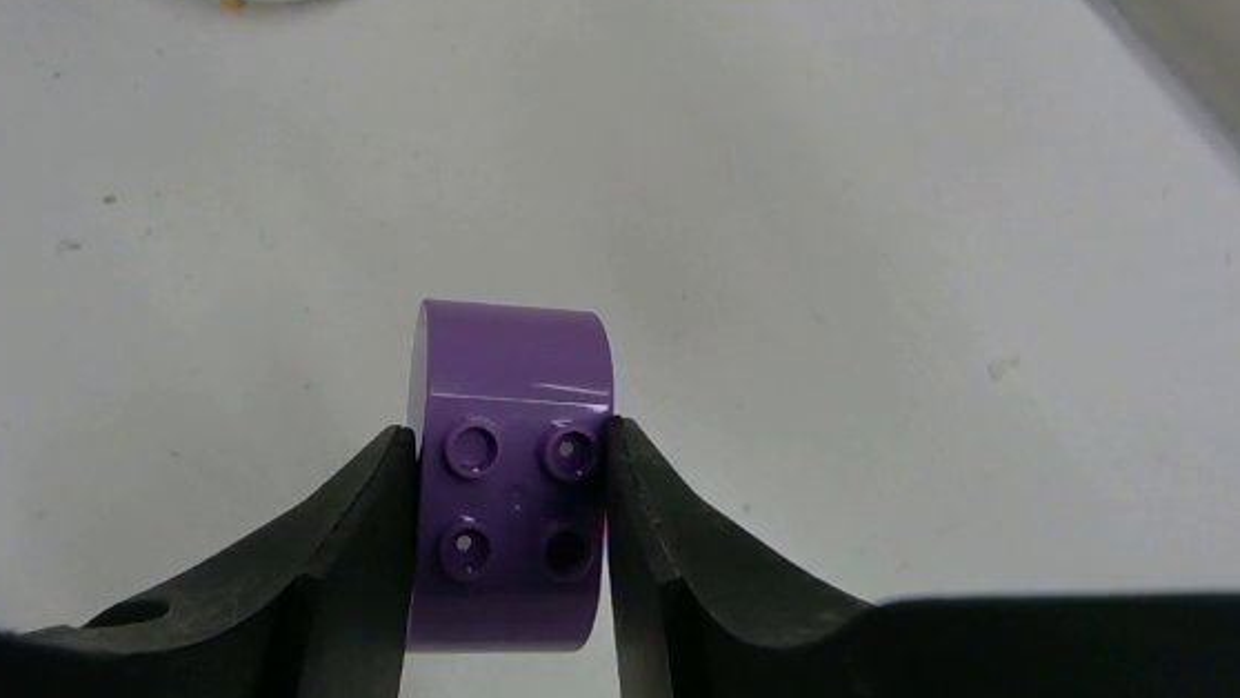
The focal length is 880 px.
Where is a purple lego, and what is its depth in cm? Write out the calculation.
Position in the image: (512, 385)
Endpoints: (498, 648), (516, 308)
Size in pixels = √((516 − 498)² + (648 − 308)²) = 340 px
Actual size ≈ 5.8 cm
Distance from the camera = focal length × actual size / size in pixels = 880 × 5.8 / 340 = 15.0 cm
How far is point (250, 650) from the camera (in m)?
0.06
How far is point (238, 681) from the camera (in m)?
0.06
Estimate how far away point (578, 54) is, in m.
0.44
